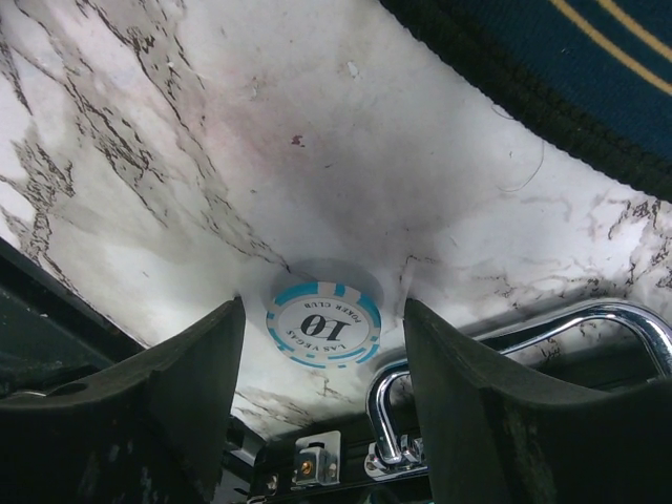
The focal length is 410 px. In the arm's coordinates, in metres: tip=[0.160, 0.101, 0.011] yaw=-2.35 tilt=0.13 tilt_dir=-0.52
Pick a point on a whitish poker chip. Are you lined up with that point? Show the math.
Whitish poker chip: at (322, 324)
Going straight down, the gripper lands at: (323, 308)
Gap right in the image ≈ 0.000 m
Gap up in the image ≈ -0.001 m
Image right, in the arm's axes = (cos(yaw), sin(yaw)) = (cos(-2.35), sin(-2.35)) = (-0.703, -0.711)
Image up, in the arm's axes = (-sin(yaw), cos(yaw)) = (0.711, -0.703)
Move = gap right × image right + gap up × image up = 0.000 × (-0.703, -0.711) + (-0.001) × (0.711, -0.703) = (-0.001, 0.001) m
Target = tip + move = (0.160, 0.101) + (-0.001, 0.001) = (0.159, 0.102) m
Distance to move = √((-0.001)² + 0.001²) = 0.001 m
Lined up (within 0.02 m)? 0.001 < 0.02, so yes
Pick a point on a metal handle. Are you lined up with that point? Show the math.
Metal handle: at (649, 328)
Going straight down, the gripper lands at: (323, 308)
Gap right in the image ≈ 0.104 m
Gap up in the image ≈ 0.010 m, ignoring height (the point only appears below the landing spot because of the viewpoint)
Image right, in the arm's axes = (cos(yaw), sin(yaw)) = (cos(-2.35), sin(-2.35)) = (-0.703, -0.711)
Image up, in the arm's axes = (-sin(yaw), cos(yaw)) = (0.711, -0.703)
Move = gap right × image right + gap up × image up = 0.104 × (-0.703, -0.711) + 0.010 × (0.711, -0.703) = (-0.066, -0.081) m
Target = tip + move = (0.160, 0.101) + (-0.066, -0.081) = (0.094, 0.020) m
Distance to move = √((-0.066)² + (-0.081)²) = 0.104 m
Lined up (within 0.02 m)? 0.104 ≥ 0.02, so no
